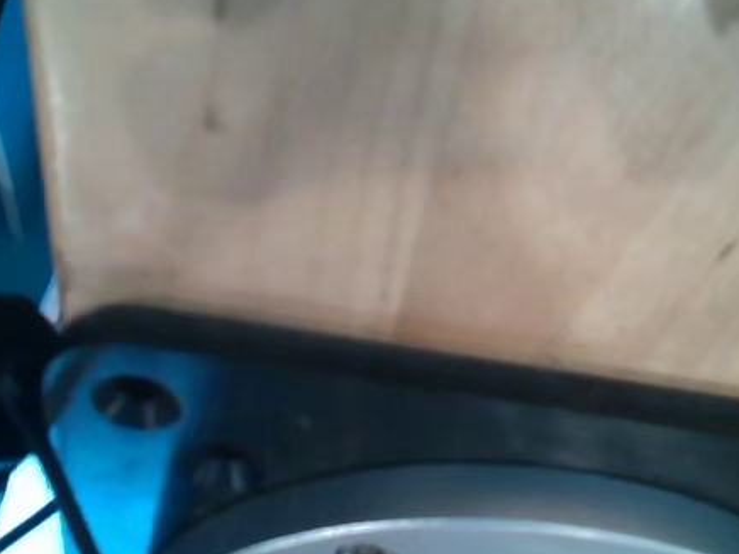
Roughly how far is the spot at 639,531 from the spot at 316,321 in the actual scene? About 5.0 cm.
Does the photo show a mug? No
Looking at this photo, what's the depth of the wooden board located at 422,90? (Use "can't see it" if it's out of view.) Around 10.3 cm.
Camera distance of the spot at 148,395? The spot at 148,395 sits about 13.3 cm away.
